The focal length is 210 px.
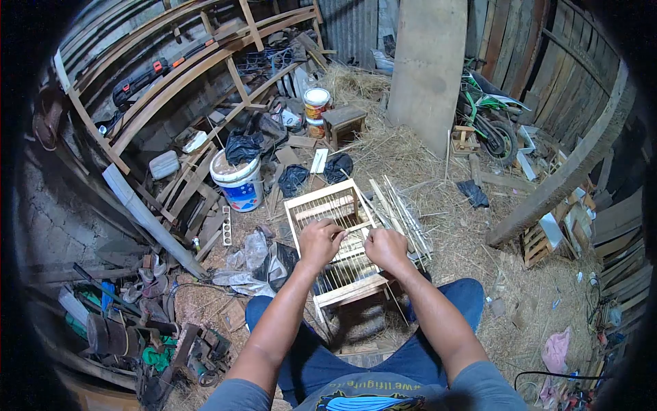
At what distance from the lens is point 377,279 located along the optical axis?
1.557 feet

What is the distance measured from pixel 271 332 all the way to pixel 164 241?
2.693 feet

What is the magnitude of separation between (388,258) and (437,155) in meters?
1.267

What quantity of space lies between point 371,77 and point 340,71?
0.303 metres

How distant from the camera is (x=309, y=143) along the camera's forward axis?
156.9 centimetres

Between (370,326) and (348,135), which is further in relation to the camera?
(348,135)

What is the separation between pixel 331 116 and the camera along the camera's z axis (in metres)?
1.328

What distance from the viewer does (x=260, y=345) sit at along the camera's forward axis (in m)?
0.339

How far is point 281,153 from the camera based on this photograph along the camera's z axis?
1487 millimetres

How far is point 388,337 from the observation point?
839 millimetres

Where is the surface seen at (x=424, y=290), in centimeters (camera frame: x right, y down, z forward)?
(17.9, 16.1, 38.2)

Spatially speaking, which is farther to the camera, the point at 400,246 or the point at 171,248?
the point at 171,248

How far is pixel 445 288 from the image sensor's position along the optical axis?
1.866 ft

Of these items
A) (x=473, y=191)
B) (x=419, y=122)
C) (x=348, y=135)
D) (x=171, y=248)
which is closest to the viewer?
(x=171, y=248)

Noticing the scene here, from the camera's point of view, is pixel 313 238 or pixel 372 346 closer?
pixel 313 238

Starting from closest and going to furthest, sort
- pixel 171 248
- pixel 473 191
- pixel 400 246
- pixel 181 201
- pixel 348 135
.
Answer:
pixel 400 246 < pixel 171 248 < pixel 181 201 < pixel 473 191 < pixel 348 135

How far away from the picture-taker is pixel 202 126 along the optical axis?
1.471 metres

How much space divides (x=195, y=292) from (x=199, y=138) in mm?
887

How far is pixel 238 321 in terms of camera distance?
89.8 centimetres

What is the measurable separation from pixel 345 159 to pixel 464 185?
83.4cm

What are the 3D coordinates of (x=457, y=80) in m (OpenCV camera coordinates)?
(0.803, -0.867, 1.028)

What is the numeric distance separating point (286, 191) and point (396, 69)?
1.148 meters

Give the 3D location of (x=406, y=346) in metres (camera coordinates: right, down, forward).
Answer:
(0.208, 0.402, 0.511)
